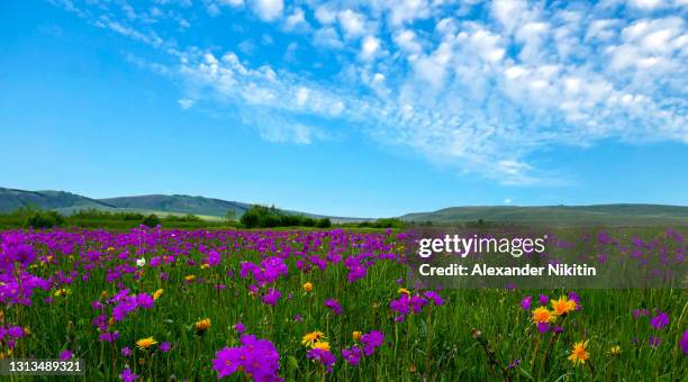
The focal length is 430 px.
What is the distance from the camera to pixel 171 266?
7168mm

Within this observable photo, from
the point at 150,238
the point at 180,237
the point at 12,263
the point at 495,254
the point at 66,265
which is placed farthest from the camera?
the point at 180,237

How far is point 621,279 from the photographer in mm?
5246

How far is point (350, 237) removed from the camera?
10.9m

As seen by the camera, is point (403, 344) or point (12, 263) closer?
point (12, 263)

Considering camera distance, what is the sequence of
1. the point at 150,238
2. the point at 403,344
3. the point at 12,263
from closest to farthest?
the point at 12,263, the point at 403,344, the point at 150,238

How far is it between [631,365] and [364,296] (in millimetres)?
2610

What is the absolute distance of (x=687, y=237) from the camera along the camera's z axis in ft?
19.5

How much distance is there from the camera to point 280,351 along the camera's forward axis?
3.16 metres

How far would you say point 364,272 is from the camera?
460cm

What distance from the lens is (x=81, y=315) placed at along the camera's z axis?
433cm

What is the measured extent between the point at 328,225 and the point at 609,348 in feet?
112

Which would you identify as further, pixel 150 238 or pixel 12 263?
pixel 150 238

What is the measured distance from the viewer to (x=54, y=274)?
19.7 ft

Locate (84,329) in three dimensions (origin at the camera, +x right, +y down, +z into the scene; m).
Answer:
(-2.30, 1.23, 3.85)

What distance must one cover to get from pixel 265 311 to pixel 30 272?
4720mm

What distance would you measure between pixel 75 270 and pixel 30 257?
178 inches

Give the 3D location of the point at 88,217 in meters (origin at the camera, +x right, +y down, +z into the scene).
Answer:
(-21.67, 2.24, 36.72)

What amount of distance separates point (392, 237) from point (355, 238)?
5.91ft

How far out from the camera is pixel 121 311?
3197 mm

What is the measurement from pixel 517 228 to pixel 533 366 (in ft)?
9.96

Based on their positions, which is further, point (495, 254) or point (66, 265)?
point (66, 265)

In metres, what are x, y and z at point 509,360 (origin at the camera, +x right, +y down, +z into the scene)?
(1.16, 1.18, 3.04)
